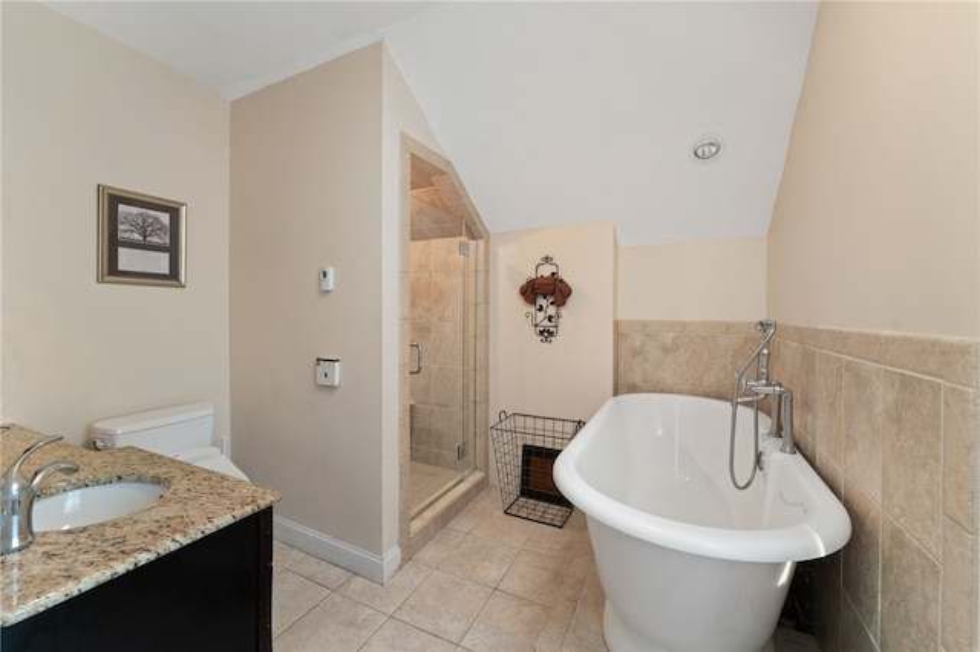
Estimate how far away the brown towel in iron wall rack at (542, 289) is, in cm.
251.2
